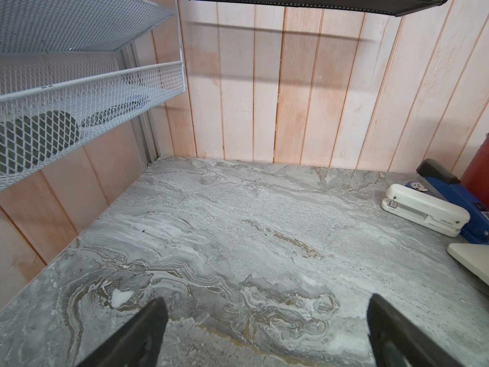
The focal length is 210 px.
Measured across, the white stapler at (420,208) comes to 4.3cm.
